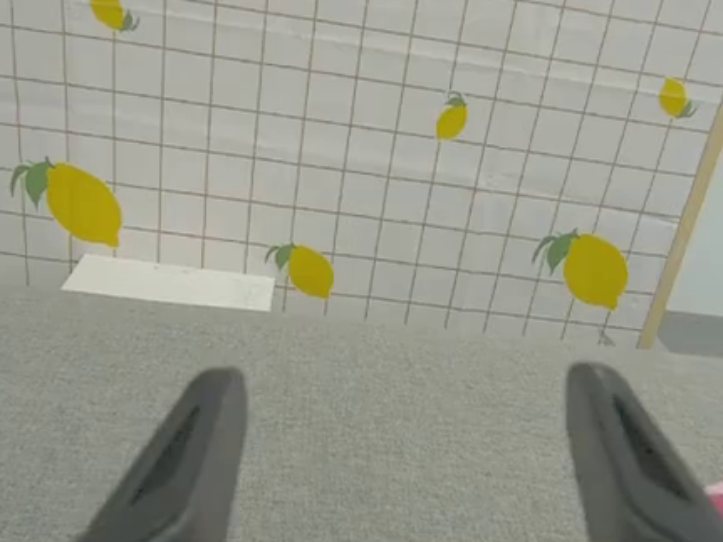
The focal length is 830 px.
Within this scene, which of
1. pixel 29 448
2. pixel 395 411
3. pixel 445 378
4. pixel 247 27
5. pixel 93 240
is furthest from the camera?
pixel 93 240

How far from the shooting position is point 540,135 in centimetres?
90.5

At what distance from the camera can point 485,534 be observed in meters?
0.297

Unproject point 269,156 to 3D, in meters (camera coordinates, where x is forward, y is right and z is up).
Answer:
(0.909, -0.101, 0.124)

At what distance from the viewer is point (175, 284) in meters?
0.920

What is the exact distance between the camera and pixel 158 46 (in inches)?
33.70

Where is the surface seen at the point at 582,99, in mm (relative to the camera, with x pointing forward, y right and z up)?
(889, 235, 182)

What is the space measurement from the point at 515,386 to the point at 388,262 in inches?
22.30

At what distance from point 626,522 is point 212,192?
860 mm

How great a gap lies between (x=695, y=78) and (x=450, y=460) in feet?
2.260

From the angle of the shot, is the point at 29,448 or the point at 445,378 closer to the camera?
the point at 29,448

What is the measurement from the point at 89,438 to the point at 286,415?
0.082 metres

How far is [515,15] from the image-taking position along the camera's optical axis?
85.2 centimetres

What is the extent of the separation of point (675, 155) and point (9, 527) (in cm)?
82.1

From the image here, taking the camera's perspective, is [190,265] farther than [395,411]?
Yes

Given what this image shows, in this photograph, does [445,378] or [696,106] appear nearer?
[445,378]

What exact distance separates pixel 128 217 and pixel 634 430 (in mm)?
883

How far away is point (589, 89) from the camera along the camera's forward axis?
88.6 centimetres

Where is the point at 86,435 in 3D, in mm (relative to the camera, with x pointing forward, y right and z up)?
(328, -111, -66)

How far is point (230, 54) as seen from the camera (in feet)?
2.830

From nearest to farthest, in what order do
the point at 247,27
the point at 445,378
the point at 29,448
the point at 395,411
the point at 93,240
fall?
the point at 29,448, the point at 395,411, the point at 445,378, the point at 247,27, the point at 93,240

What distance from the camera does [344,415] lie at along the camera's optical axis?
0.362 metres

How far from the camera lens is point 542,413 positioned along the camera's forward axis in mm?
382
